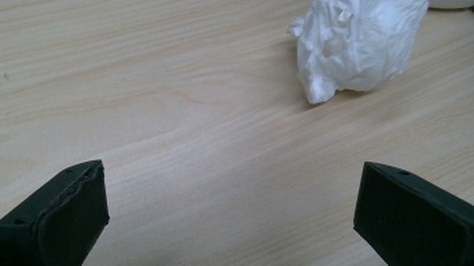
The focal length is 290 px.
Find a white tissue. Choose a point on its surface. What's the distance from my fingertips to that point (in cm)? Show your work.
Where the fingertips would meet: pixel (229, 179), depth ≈ 11.4 cm
White tissue: pixel (355, 34), depth ≈ 12.9 cm
Ahead = object depth − fingertip depth = 12.9 − 11.4 = 1.5 cm
Right of the fingertips ≈ 5.8 cm
Down from the fingertips ≈ -6.4 cm
Straight-line distance = √(ahead² + right² + down²) = √(1.5² + 5.8² + (-6.4)²) = 8.8 cm
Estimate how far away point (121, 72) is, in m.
0.173
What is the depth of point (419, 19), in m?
0.132
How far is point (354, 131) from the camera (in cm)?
15.1
